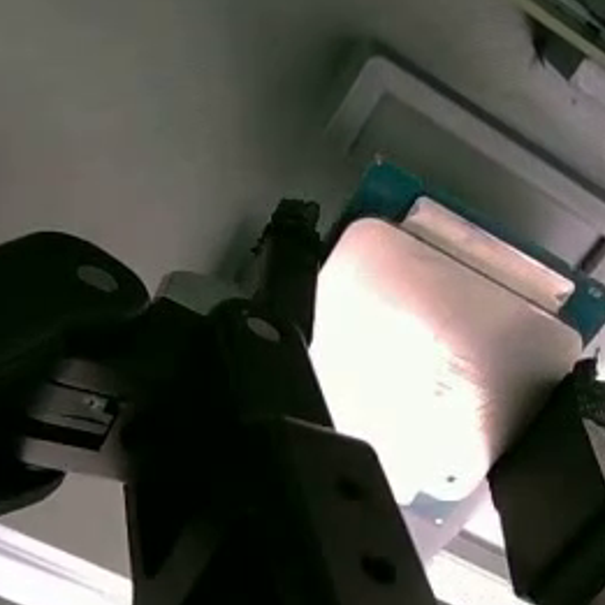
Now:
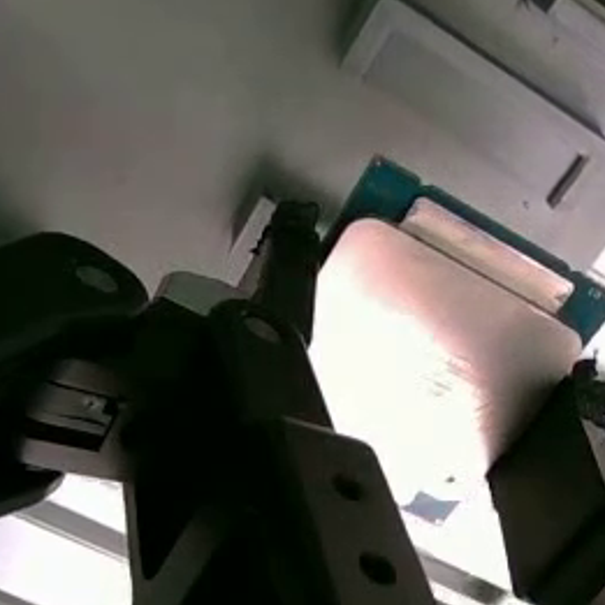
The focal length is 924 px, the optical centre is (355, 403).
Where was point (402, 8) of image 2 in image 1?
[394, 69]
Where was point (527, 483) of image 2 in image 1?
on the gripper
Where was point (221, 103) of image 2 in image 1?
[185, 174]
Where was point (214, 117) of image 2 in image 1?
[178, 189]
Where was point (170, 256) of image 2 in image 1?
hidden
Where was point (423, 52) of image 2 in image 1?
[420, 120]
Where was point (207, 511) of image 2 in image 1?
on the gripper
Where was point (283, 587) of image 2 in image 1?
on the gripper
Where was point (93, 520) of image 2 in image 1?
out of view
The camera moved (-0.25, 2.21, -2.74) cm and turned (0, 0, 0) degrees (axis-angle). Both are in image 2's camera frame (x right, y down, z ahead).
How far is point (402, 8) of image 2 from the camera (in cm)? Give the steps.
Same point in image 1: (394, 69)
Lens distortion: small
Without the rotation = (394, 69) rotated by (0, 0, 0) degrees = (394, 69)
Parallax in y = 69 - 8 = 61 px
Pixels from centre = 69 - 403 = -334 px
Depth = (focal length × move down - pixels from centre × move ahead) / parallax = (924 × 2.21 - (-334) × (-2.74)) / 61 = (2042.04 - 915.16) / 61 = 1126.88 / 61 = 18.5 cm
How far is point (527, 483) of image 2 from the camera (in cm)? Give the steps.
Same point in image 1: it moves with the camera, so can't triangulate
Depth ≈ 14.6 cm
